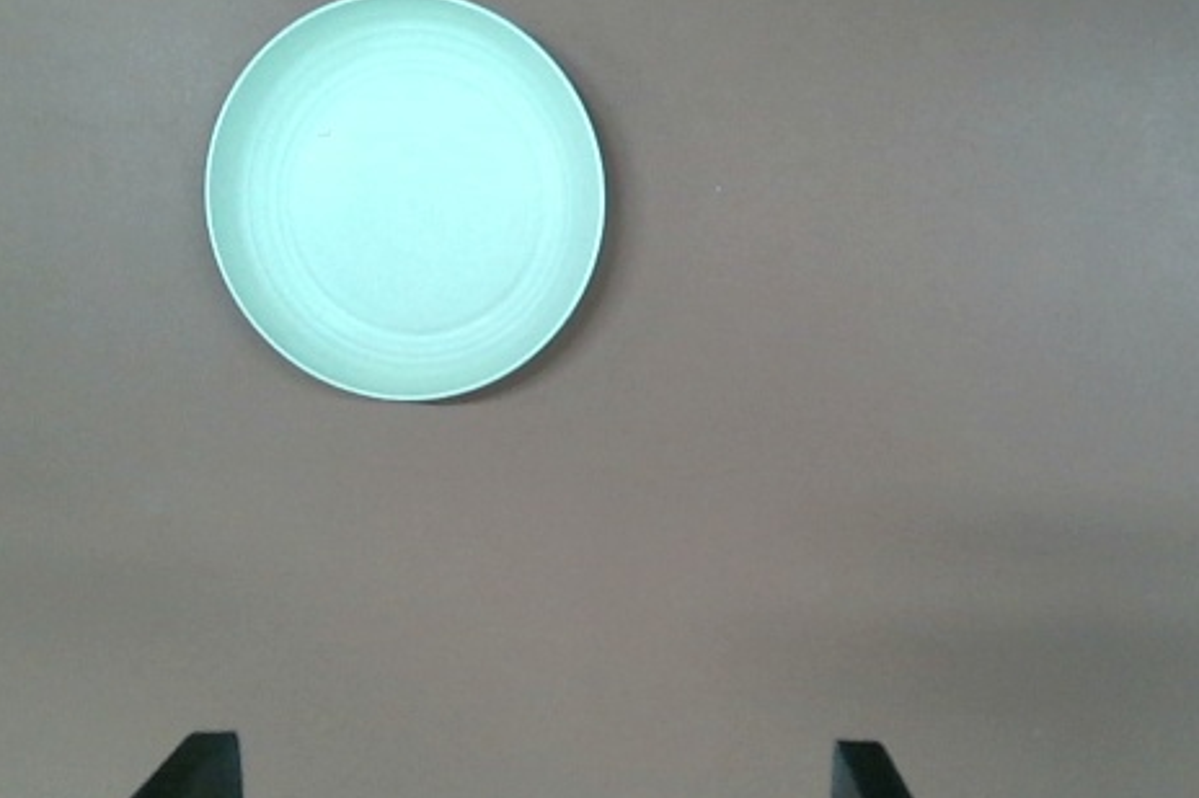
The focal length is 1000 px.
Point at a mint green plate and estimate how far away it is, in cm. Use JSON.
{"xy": [406, 171], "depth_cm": 57.9}
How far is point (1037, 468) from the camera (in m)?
0.584
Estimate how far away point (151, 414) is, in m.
0.609
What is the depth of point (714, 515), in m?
0.598
